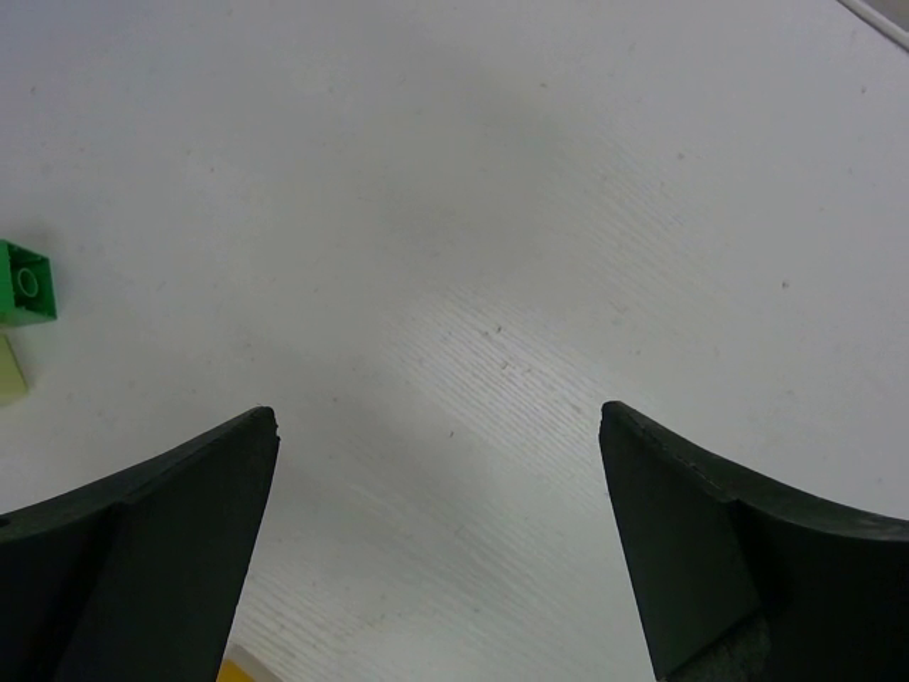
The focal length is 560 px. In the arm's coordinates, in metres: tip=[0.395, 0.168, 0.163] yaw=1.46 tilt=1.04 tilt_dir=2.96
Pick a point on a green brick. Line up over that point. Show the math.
Green brick: pixel (26, 283)
Where the gripper would land: (416, 428)
Gap right in the picture: about -0.182 m
Gap up in the picture: about 0.067 m
Picture right, in the arm's axes = (cos(yaw), sin(yaw)) = (cos(1.46), sin(1.46)) = (0.111, 0.994)
Picture up, in the arm's axes = (-sin(yaw), cos(yaw)) = (-0.994, 0.111)
Move = gap right * picture right + gap up * picture up = -0.182 * (0.111, 0.994) + 0.067 * (-0.994, 0.111) = (-0.087, -0.173) m
New position = tip + move = (0.395, 0.168) + (-0.087, -0.173) = (0.308, -0.005) m
Distance to move = sqrt((-0.087)^2 + (-0.173)^2) = 0.194 m
Already lined up (within 0.02 m)? 0.194 >= 0.02, so no
